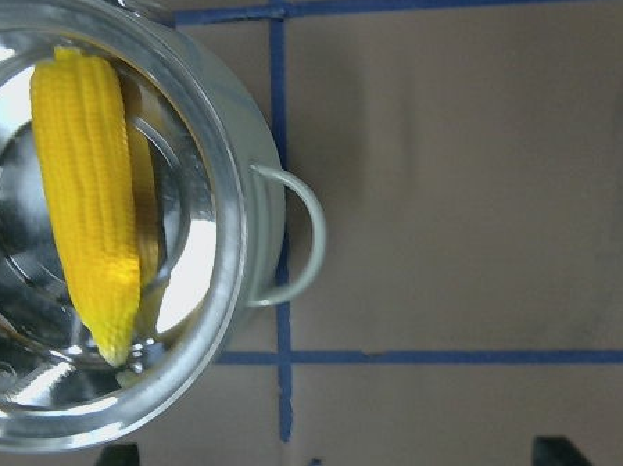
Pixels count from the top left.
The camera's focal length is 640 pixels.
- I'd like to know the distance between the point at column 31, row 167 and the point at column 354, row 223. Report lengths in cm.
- approximately 21.3 cm
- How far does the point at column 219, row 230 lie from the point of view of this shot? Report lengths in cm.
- approximately 31.3 cm
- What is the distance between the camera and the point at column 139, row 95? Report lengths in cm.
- approximately 37.1 cm
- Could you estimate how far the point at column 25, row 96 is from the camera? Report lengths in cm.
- approximately 38.2 cm
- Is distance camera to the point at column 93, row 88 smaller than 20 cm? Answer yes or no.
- no
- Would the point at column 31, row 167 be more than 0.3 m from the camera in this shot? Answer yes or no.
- yes
